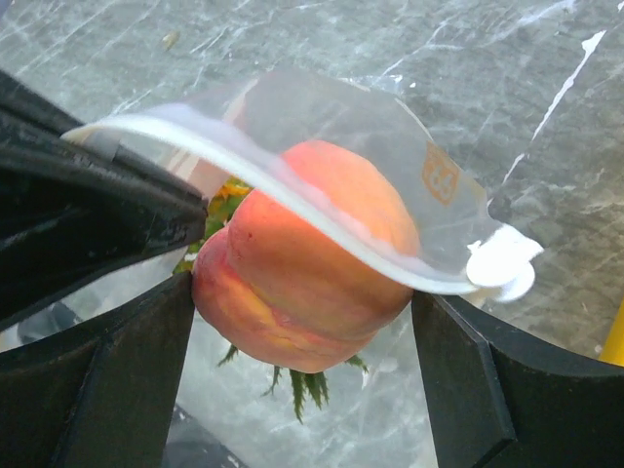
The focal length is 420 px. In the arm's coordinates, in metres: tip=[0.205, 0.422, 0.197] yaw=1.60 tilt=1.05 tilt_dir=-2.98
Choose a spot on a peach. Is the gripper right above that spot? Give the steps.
Peach: pixel (290, 296)
Spot straight below the gripper: (306, 285)
Error right in the picture ~ 0.001 m
Error up in the picture ~ -0.004 m
Picture right, in the arm's axes = (cos(yaw), sin(yaw)) = (cos(1.60), sin(1.60)) = (-0.029, 1.000)
Picture up, in the arm's axes = (-sin(yaw), cos(yaw)) = (-1.000, -0.029)
Move = error right * picture right + error up * picture up = 0.001 * (-0.029, 1.000) + (-0.004) * (-1.000, -0.029) = (0.004, 0.001) m
Goal = tip + move = (0.205, 0.422) + (0.004, 0.001) = (0.209, 0.423) m
Distance to move = sqrt(0.004**2 + 0.001**2) = 0.004 m
Lined up (within 0.02 m)? 0.004 < 0.02, so yes
